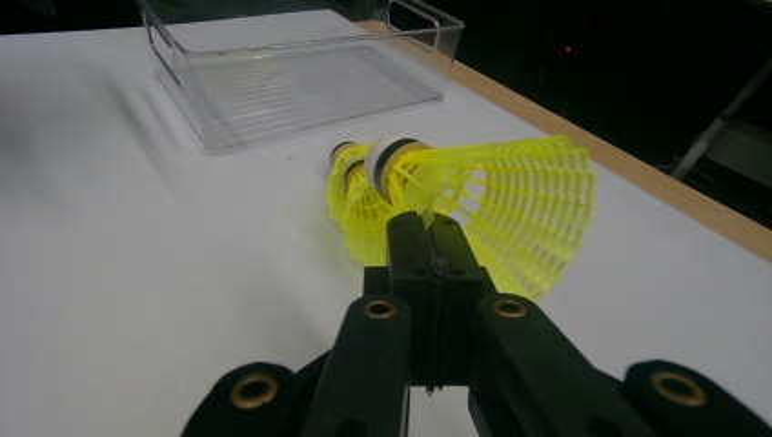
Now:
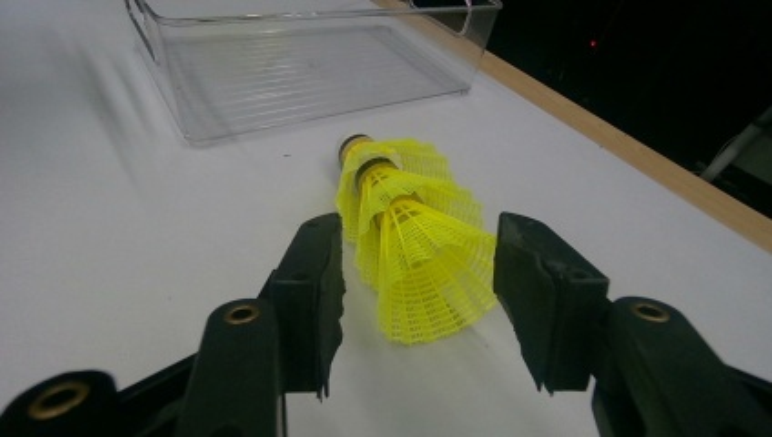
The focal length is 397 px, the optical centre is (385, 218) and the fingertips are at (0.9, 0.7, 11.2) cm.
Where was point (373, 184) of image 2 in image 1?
[356, 182]
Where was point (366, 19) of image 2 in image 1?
[353, 42]
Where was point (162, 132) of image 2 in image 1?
[185, 143]
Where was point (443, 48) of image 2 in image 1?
[418, 62]
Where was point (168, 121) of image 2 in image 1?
[189, 134]
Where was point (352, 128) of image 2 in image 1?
[342, 134]
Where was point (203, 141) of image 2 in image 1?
[220, 149]
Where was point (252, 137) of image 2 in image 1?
[259, 145]
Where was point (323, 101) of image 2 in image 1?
[316, 112]
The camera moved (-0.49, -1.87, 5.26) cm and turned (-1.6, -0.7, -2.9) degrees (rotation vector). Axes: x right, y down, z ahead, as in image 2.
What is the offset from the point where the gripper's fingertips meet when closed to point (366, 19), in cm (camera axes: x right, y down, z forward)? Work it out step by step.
In image 1: (353, 42)
Lens distortion: small
With the camera's turn undone = (353, 42) rotated by (1.6, 0.7, 2.9) degrees = (367, 27)
Parallax in y = 27 - 19 = 8 px, too small to triangulate
Depth: about 25.5 cm
Right of the camera = (x - centre x) * depth / focal length = (366 - 385) * 25.5 / 397 = -1.2 cm
Down from the camera = (y - centre y) * depth / focal length = (19 - 218) * 25.5 / 397 = -12.8 cm
Offset = (right, down, depth) - fingertips = (-1.2, -12.8, 25.5) - (0.9, 0.7, 11.2) = (-2.1, -13.5, 14.3) cm
If I closed now, would that point be between the fingertips? no
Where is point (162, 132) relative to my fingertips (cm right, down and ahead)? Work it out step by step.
In image 1: (185, 143)
Lens distortion: small
With the camera's turn undone = (185, 143) rotated by (1.6, 0.7, 2.9) degrees = (194, 122)
Parallax in x = 194 - 162 = 32 px
Pixels from centre = 194 - 385 = -191 px
Depth = (focal length * move right - pixels from centre * move ahead) / parallax = (397 * (-0.49) - (-191) * 5.26) / 32 = (-194.53 - (-1004.66)) / 32 = 810.13 / 32 = 25.3 cm
Right of the camera = (x - centre x) * depth / focal length = (162 - 385) * 25.3 / 397 = -14.2 cm
Down from the camera = (y - centre y) * depth / focal length = (132 - 218) * 25.3 / 397 = -5.5 cm
Offset = (right, down, depth) - fingertips = (-14.2, -5.5, 25.3) - (0.9, 0.7, 11.2) = (-15.1, -6.2, 14.1) cm
If I closed now, would that point be between the fingertips? no
